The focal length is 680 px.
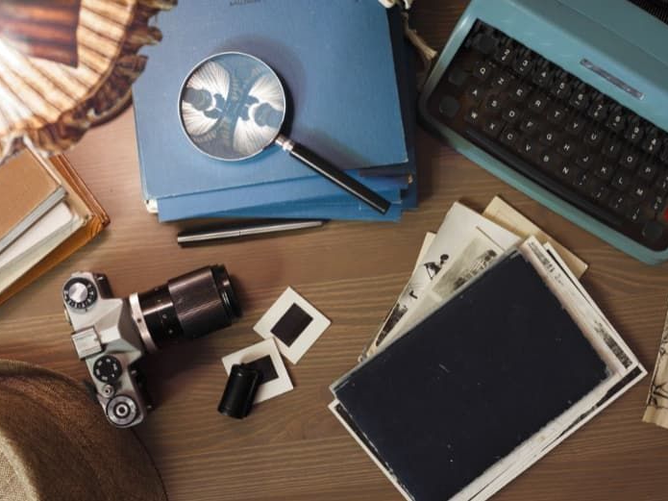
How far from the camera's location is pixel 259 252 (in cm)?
87

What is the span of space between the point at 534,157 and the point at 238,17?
0.39 m

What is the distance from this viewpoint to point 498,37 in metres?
0.78

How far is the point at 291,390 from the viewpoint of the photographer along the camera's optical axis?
862 mm

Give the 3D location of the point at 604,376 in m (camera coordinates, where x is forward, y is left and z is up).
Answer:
(0.84, -0.33, -0.16)

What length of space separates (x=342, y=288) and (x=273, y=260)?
0.10m

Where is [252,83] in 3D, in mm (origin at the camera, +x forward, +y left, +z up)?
(782, 94, 193)

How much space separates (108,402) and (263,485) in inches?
9.1

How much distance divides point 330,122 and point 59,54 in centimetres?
31

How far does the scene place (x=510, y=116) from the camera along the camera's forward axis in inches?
32.4

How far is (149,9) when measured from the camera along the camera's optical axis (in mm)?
718

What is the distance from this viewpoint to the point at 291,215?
841 millimetres

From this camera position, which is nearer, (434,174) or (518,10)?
(518,10)

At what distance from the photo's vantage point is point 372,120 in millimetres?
787

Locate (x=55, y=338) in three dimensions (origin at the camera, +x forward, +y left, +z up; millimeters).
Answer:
(860, 354, -112)

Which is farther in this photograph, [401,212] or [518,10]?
[401,212]

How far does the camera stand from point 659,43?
69 centimetres

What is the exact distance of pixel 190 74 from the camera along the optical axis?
78 cm

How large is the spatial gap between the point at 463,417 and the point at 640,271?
29 centimetres

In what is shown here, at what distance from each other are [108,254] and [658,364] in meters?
0.72
